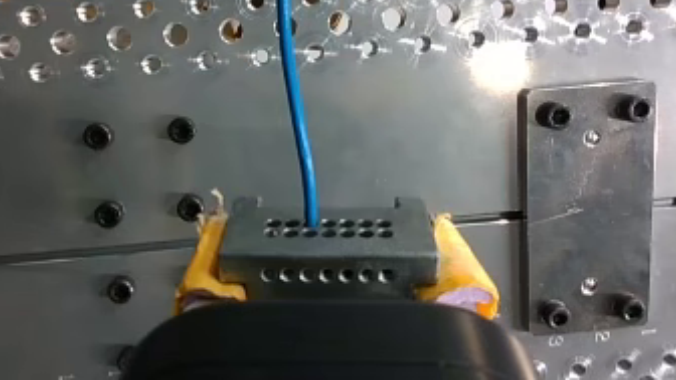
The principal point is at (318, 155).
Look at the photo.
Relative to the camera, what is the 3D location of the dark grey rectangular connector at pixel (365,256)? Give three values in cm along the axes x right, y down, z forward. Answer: 0.9, 1.8, 11.1
